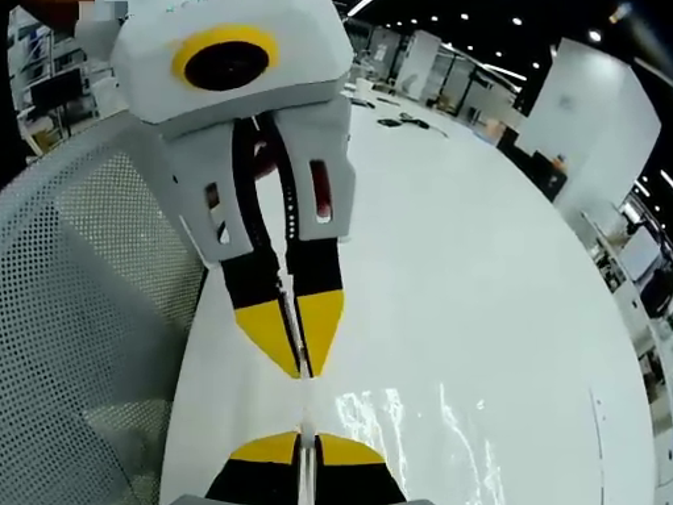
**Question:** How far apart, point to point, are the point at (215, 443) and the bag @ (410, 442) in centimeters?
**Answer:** Around 15.0 cm

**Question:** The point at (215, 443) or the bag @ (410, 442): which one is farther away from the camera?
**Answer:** The bag @ (410, 442)

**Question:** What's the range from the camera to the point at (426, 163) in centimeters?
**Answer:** Around 62.8 cm

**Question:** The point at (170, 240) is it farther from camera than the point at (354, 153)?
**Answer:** No

